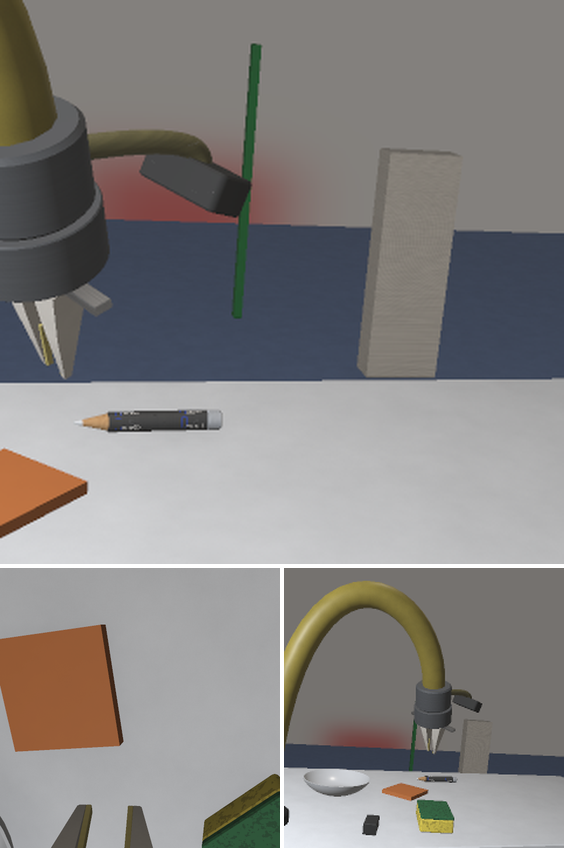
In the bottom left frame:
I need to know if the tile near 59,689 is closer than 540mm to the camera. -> yes
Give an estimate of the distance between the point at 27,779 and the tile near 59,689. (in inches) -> The segment joining the point at 27,779 and the tile near 59,689 has a length of 3.3in.
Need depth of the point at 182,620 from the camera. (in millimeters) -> The point at 182,620 lies at roughly 213mm from the camera.
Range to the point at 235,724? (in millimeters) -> Seen from the camera, the point at 235,724 lies at a depth of 221mm.
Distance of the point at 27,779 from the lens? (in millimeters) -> The point at 27,779 is at a depth of 270mm.
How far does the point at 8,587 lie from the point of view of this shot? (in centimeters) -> Looking through the camera, the point at 8,587 is about 23.5cm away.
